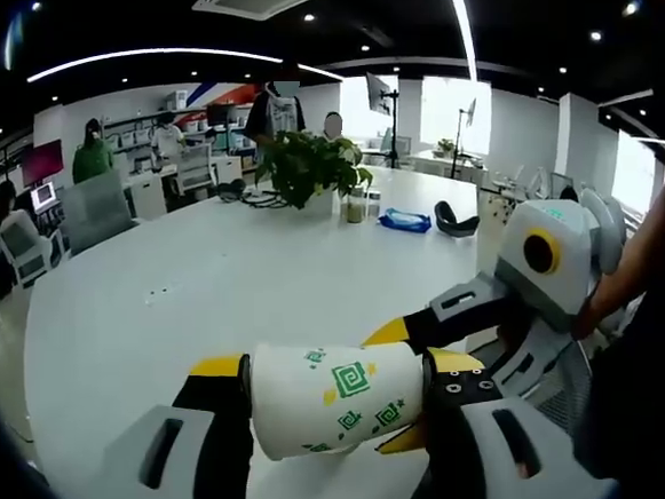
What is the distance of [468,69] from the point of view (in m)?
3.57

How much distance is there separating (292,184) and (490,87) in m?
5.78

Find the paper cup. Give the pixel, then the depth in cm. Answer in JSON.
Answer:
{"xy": [337, 400], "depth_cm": 9.2}

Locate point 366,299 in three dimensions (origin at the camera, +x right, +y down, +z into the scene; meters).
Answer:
(0.069, 0.100, 0.478)

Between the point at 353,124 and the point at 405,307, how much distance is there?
19.666 feet

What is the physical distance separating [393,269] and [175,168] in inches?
115.43

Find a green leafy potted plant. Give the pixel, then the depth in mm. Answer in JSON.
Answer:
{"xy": [307, 167], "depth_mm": 712}

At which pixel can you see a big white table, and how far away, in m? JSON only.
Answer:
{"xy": [226, 276], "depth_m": 0.535}

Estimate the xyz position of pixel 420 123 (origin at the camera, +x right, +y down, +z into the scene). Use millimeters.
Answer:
(2084, -2971, 4886)

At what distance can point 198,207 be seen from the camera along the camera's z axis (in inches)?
39.38

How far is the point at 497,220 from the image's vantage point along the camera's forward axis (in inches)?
127.11

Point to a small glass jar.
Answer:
[356, 208]

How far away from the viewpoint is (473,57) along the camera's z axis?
2.46 m

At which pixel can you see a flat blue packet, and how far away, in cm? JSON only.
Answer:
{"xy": [404, 220], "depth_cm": 78.9}

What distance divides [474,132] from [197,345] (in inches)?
233.44

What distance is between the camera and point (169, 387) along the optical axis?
263mm

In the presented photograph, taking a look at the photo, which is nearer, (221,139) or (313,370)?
(313,370)

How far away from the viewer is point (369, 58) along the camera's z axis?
419.5 cm

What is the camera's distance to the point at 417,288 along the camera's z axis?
505 millimetres

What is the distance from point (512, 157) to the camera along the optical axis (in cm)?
394.4

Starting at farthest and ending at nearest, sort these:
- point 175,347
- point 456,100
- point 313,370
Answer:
point 456,100 > point 175,347 > point 313,370

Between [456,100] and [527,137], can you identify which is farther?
[456,100]
